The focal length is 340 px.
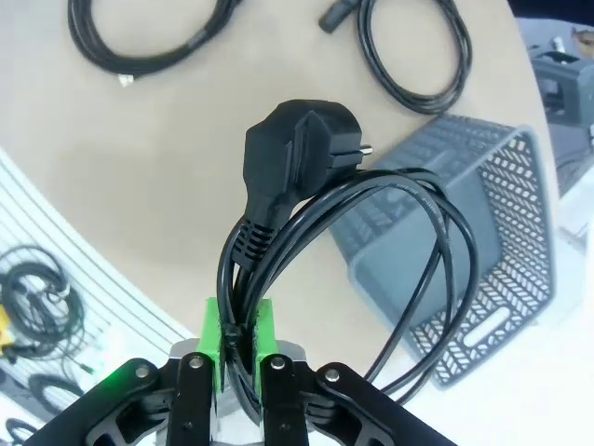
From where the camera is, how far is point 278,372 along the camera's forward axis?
0.307ft

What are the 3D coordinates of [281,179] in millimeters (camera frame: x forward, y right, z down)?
(107, -5, -14)

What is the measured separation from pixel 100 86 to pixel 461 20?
1.281 ft

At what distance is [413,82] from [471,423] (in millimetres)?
1605

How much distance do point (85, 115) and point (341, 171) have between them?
29.2 centimetres

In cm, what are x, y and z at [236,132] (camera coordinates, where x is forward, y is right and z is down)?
(32.6, -5.9, -9.0)

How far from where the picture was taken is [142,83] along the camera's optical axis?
283 mm

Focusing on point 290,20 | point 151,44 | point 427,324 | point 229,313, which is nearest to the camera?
point 229,313

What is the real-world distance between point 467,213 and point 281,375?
16.44 inches

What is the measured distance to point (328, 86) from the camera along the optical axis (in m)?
0.325

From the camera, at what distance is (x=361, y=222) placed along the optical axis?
11.78 inches

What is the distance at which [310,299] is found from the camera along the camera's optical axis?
43.5cm

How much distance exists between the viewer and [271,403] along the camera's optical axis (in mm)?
80

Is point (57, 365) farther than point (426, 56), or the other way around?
point (57, 365)

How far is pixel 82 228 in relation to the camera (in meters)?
0.326

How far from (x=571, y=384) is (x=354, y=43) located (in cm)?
198.5

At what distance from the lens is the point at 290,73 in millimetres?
311

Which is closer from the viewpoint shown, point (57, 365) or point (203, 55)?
point (203, 55)

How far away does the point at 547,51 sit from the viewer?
1.128m

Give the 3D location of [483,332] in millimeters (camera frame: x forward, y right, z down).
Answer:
(425, 272, 159)

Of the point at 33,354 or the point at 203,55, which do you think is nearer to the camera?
the point at 203,55

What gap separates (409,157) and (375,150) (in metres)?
0.046

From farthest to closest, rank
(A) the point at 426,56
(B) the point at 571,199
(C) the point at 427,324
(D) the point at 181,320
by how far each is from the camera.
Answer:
1. (B) the point at 571,199
2. (C) the point at 427,324
3. (D) the point at 181,320
4. (A) the point at 426,56
